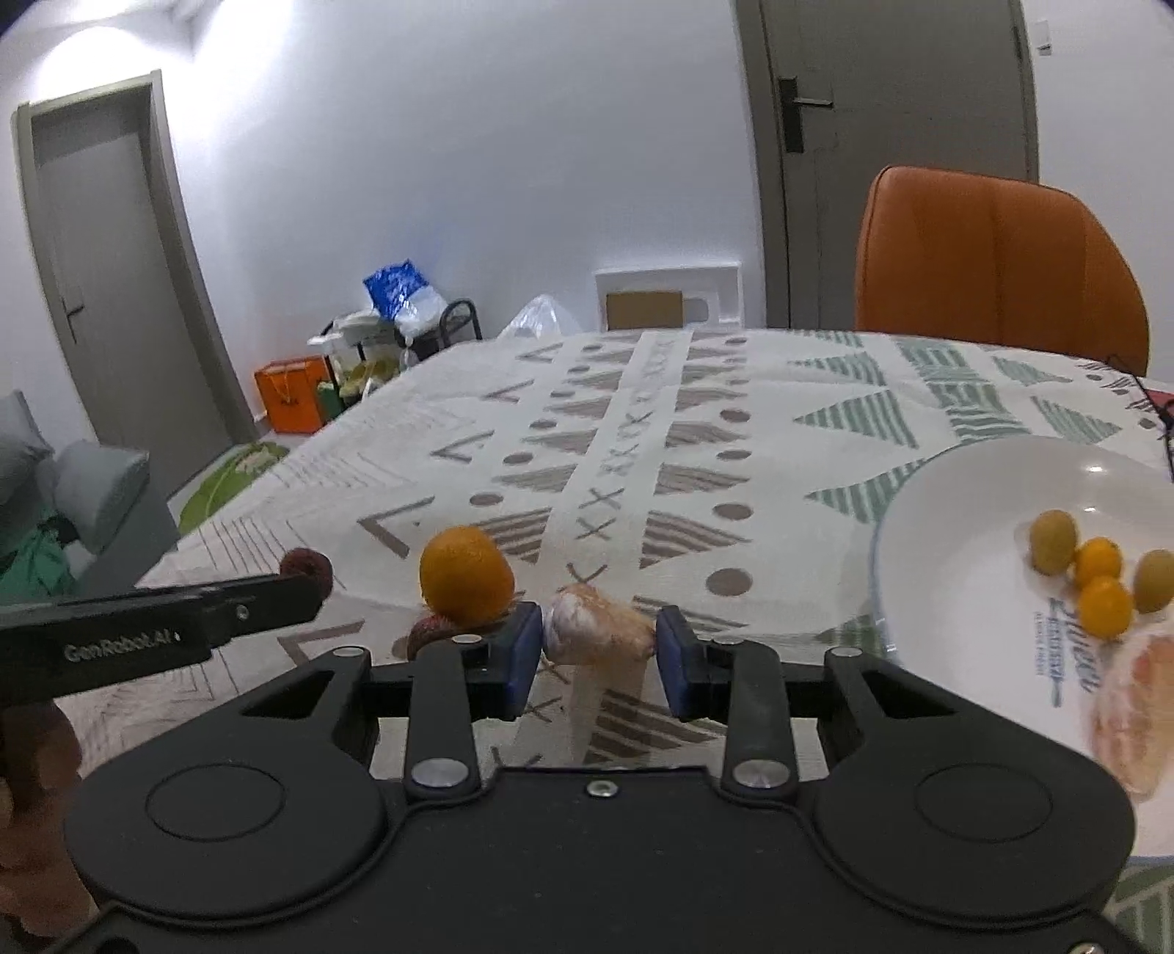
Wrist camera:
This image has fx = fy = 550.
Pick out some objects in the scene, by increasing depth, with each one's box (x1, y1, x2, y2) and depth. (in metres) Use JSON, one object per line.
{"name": "green olive fruit", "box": [1029, 510, 1079, 575], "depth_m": 0.170}
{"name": "white plate", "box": [871, 436, 1174, 861], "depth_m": 0.174}
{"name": "dark red fruit", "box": [279, 547, 334, 601], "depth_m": 0.193}
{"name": "orange fruit", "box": [419, 526, 514, 627], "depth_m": 0.202}
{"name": "brown leather chair", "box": [856, 167, 1149, 374], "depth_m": 0.546}
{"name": "gray door", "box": [761, 0, 1038, 329], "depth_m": 1.087}
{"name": "blue plastic bag", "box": [364, 260, 447, 342], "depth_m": 1.719}
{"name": "orange box", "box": [255, 356, 329, 434], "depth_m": 2.145}

